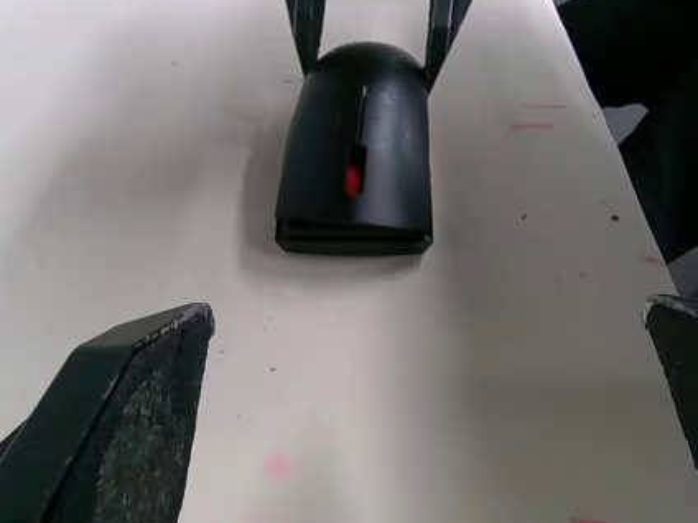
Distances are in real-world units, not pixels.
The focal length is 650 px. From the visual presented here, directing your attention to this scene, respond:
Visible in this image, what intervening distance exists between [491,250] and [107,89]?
0.22m

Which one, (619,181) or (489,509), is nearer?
(489,509)

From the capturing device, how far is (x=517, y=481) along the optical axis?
0.17 metres

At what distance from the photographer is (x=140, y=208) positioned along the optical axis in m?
0.26

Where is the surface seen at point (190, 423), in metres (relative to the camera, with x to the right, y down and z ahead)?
(-0.022, 0.023, 0.093)

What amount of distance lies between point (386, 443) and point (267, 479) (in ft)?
0.11

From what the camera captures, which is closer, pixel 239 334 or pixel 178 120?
pixel 239 334

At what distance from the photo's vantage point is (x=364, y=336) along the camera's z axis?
0.21 meters

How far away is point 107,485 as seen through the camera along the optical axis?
0.07 metres

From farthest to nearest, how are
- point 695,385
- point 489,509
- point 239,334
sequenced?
point 239,334 > point 489,509 > point 695,385

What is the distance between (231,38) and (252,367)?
0.24 m

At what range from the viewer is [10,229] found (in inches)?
9.94

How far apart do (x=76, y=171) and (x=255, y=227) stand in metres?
0.09

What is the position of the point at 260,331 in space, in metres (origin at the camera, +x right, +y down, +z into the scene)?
(-0.028, 0.022, 0.208)

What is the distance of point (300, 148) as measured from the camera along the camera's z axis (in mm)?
242

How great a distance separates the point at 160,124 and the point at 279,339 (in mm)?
150

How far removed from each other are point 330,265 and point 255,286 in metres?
0.03

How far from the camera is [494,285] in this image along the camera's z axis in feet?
0.73

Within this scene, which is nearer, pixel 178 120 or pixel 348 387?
pixel 348 387

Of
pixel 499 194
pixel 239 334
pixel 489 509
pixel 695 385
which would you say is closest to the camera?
pixel 695 385

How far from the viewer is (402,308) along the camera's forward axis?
21.4 centimetres

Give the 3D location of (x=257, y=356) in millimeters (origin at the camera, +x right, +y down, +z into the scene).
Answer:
(-28, 29, 201)

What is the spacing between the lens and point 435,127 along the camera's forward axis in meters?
0.30
